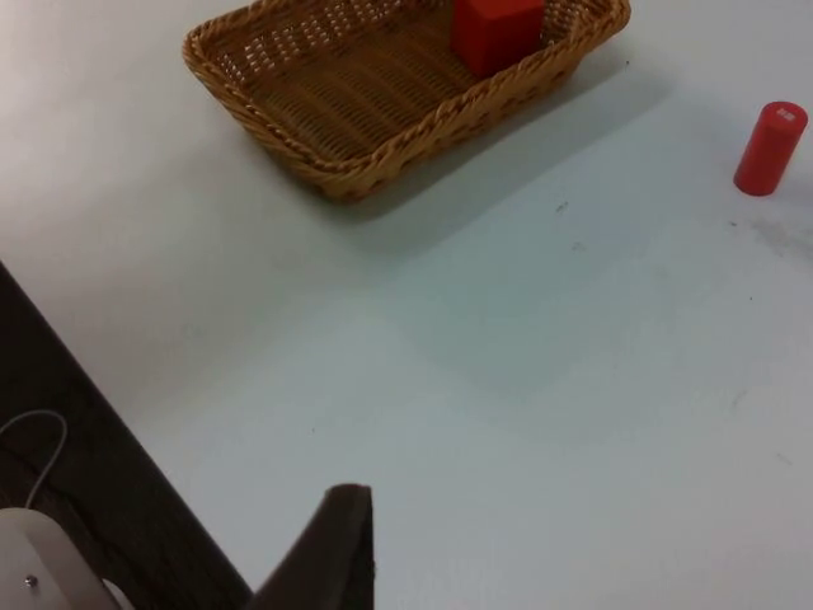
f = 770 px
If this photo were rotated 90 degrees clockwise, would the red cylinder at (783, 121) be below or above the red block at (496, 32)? below
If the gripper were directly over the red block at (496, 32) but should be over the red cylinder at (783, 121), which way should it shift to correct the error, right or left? right
